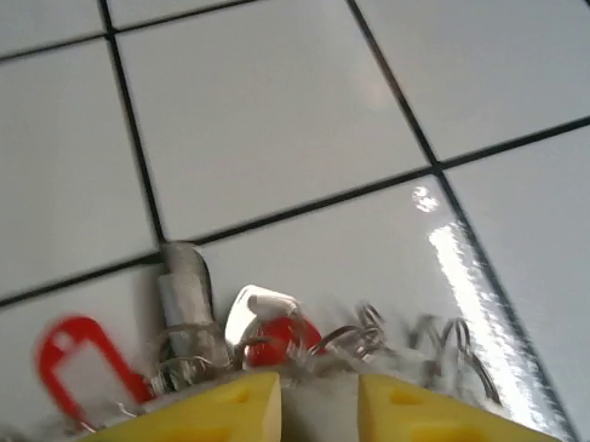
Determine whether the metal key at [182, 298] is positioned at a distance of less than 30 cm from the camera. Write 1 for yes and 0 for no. 1
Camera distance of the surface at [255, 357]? 14.6 cm
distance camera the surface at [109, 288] 15.6 cm
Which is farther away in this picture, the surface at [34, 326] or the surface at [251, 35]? the surface at [251, 35]
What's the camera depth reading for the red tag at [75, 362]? 14.7 cm
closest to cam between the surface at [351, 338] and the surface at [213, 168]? the surface at [351, 338]
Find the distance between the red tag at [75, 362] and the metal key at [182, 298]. 3.7 cm
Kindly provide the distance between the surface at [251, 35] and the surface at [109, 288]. 11.4 cm
